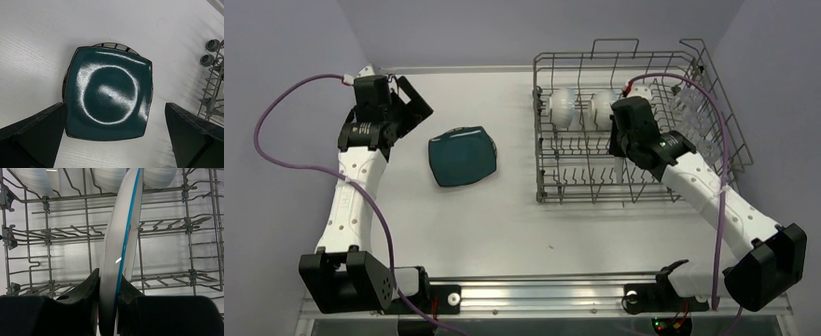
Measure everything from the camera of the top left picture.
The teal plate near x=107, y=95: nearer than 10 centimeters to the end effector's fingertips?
Nope

